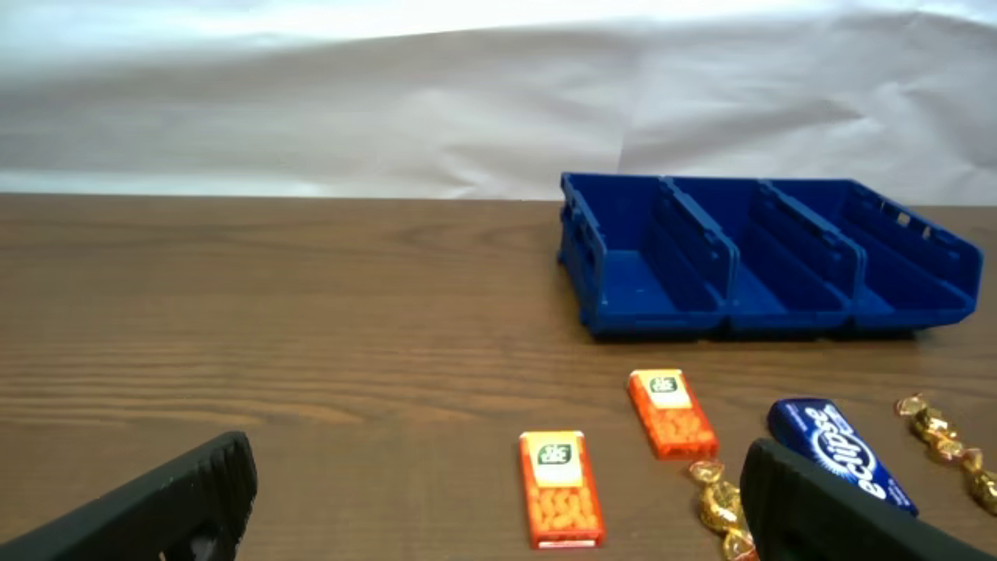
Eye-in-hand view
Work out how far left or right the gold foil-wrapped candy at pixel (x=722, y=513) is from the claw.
right: 11.6 centimetres
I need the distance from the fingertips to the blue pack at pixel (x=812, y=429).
around 27.8 centimetres
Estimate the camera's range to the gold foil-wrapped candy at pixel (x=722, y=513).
around 26.5 centimetres
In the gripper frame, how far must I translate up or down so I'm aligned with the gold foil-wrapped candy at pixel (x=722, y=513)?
down: 15.3 centimetres
